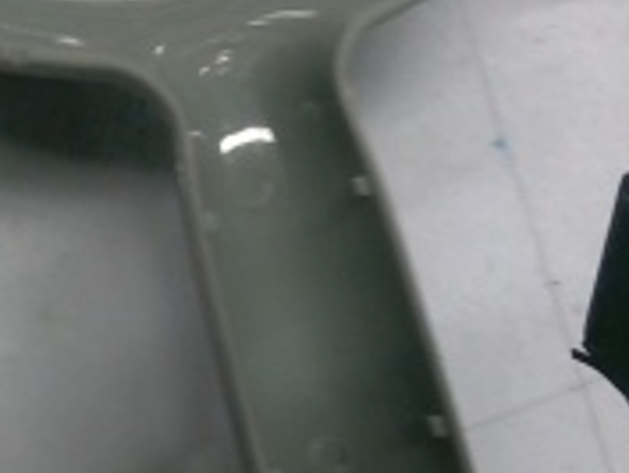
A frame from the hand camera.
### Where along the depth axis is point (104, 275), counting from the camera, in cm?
It's 12.7 cm away.

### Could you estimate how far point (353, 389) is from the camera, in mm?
Depth: 108 mm.

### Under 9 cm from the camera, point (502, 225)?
No.

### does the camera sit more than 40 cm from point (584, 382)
No.

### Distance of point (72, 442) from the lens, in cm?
It's about 12.1 cm away.

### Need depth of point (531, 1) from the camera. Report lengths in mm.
Looks like 164 mm.

